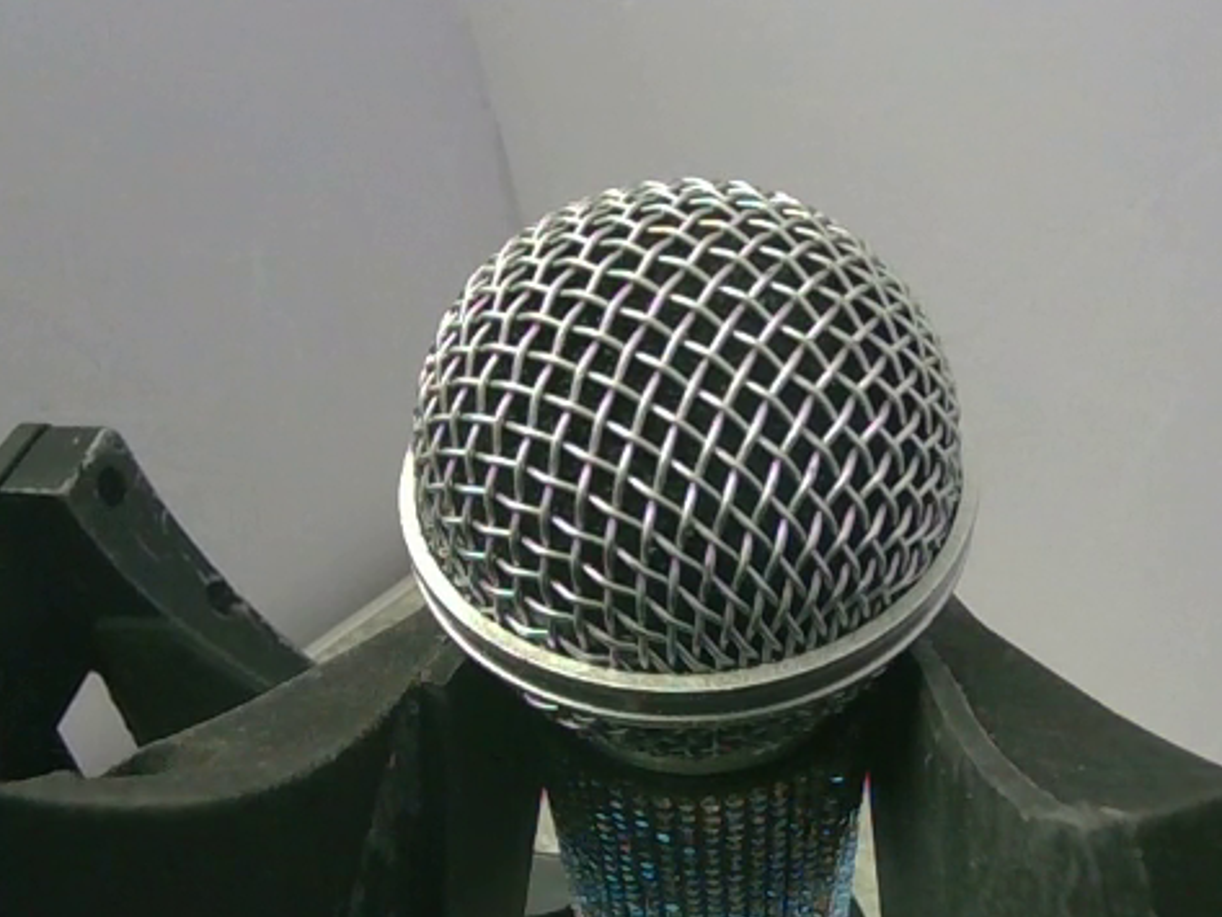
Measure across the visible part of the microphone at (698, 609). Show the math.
Real span: about 4.2 cm
Endpoints: (432, 609), (939, 609)
Apparent span = 939 - 432 = 507 px
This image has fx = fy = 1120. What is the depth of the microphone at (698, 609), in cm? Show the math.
Distance = focal length * real span / apparent span = 1120 * 4.2 / 507 = 9.3 cm
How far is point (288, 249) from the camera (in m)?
0.59
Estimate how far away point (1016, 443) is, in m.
0.47
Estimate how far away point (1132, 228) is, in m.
0.38
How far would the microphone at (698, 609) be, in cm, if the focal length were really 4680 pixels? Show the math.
Distance = focal length * real span / apparent span = 4680 * 4.2 / 507 = 38.8 cm
